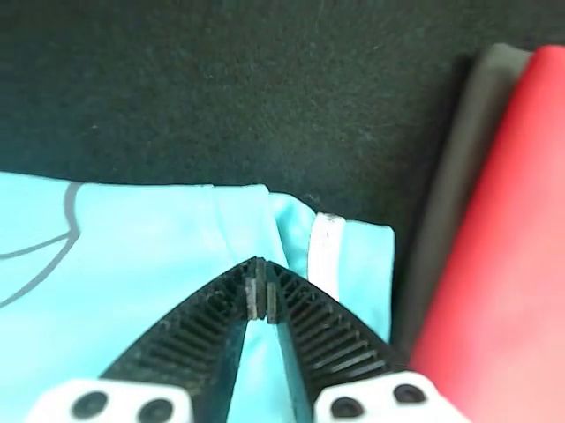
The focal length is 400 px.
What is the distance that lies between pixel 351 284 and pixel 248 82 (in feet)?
0.268

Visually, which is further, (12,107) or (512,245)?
(12,107)

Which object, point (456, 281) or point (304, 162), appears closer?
point (456, 281)

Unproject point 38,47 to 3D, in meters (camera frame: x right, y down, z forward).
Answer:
(-0.089, -0.058, 0.139)

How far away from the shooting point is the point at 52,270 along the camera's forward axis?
0.451 ft

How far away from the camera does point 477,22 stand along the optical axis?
0.142 metres

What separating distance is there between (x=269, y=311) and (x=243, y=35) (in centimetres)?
9.5

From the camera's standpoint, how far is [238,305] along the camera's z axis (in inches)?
4.33

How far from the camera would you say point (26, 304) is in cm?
13.6

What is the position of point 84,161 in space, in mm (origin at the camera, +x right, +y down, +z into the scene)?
(-77, -19, 148)

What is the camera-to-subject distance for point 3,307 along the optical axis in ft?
0.443

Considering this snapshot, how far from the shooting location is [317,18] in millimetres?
140

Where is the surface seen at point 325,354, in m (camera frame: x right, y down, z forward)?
(0.007, 0.032, 0.089)

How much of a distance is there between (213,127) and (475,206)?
0.093 m

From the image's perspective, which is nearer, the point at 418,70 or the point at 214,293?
the point at 214,293

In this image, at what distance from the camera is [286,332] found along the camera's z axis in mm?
99

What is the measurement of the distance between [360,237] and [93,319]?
9.7 centimetres

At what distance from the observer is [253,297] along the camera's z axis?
0.118 metres

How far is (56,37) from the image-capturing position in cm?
13.9

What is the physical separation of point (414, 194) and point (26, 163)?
146 mm

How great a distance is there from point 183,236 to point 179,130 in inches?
1.54
